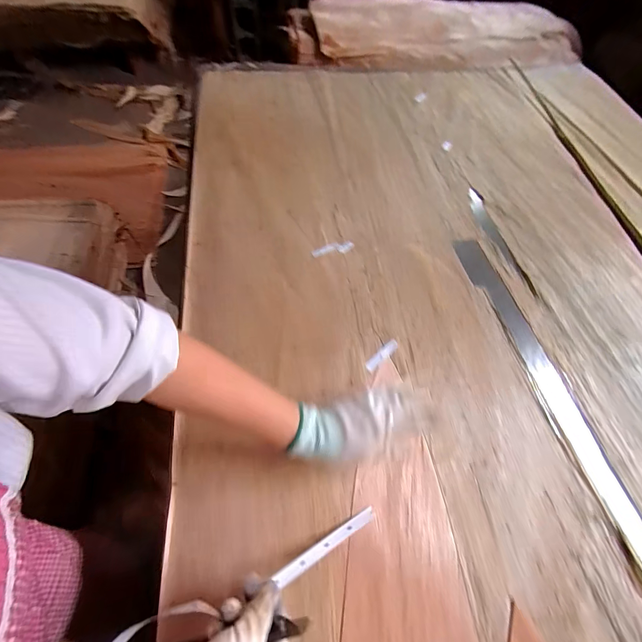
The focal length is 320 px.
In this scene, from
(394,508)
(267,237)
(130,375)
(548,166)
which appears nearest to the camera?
(130,375)

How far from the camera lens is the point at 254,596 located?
1.086 ft

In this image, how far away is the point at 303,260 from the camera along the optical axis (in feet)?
2.008

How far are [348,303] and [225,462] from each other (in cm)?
30.9

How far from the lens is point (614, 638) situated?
0.362m

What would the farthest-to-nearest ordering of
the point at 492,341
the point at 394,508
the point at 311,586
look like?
the point at 492,341
the point at 394,508
the point at 311,586

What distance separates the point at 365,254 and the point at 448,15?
5.977ft

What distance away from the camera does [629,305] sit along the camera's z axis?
60.8 centimetres

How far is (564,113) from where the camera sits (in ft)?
3.559

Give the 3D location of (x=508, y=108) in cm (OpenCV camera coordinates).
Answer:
(60.8, -68.9, 105.3)

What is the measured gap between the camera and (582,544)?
0.402m

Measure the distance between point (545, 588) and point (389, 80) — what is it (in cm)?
128.0

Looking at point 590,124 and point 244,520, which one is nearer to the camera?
point 244,520

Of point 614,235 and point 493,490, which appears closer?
point 493,490

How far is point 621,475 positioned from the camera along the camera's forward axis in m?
0.445

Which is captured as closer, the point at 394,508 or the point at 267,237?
the point at 394,508

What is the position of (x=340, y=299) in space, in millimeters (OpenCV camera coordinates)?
(34, -37, 559)

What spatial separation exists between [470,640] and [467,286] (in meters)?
0.496

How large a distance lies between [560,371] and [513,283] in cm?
17.6

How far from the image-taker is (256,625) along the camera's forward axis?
0.303 metres

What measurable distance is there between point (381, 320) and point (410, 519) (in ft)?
0.949

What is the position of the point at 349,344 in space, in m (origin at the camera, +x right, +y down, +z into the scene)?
(0.045, 0.037, 0.519)

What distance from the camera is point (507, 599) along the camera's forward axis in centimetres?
37.0
